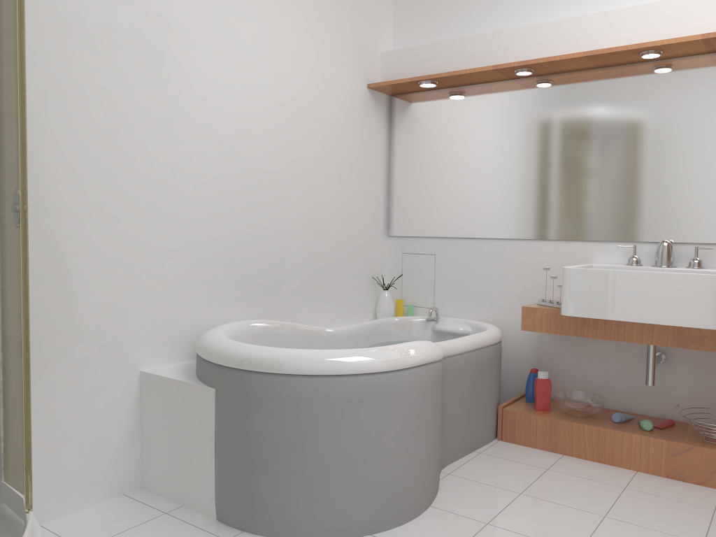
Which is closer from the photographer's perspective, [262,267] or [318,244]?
[262,267]

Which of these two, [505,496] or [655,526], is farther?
[505,496]

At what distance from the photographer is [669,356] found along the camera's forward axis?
10.0 feet

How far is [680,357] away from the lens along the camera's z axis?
303 centimetres

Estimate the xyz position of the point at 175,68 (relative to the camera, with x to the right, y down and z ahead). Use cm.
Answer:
(-76, -83, 259)

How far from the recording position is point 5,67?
174 cm

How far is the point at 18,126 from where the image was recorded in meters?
1.69

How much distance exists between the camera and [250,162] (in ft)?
9.73

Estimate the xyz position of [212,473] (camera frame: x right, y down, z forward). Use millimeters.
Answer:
(-538, 755, 2290)

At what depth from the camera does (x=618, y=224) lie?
3159 mm

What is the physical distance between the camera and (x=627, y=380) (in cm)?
317

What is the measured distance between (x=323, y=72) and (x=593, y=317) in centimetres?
189

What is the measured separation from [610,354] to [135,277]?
235 cm

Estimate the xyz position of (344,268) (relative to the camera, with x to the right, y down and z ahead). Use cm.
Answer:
(-8, 0, 361)

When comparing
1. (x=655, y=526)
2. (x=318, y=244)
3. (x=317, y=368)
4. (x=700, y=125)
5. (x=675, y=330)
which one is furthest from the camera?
(x=318, y=244)

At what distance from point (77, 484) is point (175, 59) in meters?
1.73

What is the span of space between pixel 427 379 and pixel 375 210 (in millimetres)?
1695

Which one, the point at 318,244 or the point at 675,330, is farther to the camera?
the point at 318,244

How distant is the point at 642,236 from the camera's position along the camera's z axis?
122 inches

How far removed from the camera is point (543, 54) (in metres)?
3.22

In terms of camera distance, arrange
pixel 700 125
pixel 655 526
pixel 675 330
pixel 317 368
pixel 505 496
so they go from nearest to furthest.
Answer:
pixel 317 368 < pixel 655 526 < pixel 505 496 < pixel 675 330 < pixel 700 125

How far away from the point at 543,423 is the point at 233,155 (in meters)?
1.99

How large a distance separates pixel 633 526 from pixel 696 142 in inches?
69.9
